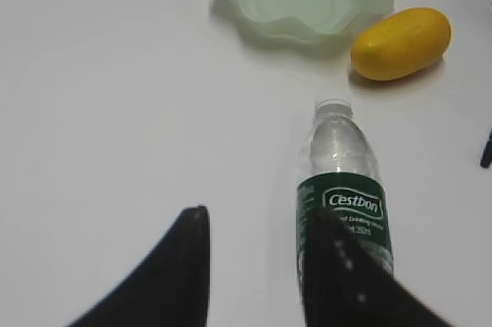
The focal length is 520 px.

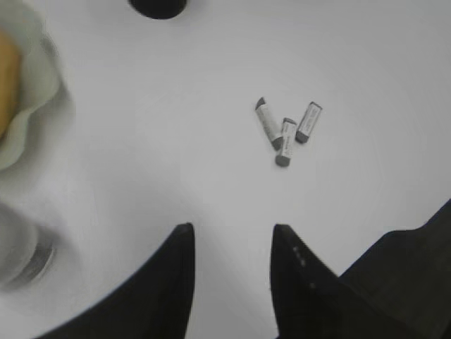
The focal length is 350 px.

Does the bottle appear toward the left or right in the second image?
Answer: left
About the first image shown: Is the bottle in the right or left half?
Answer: right
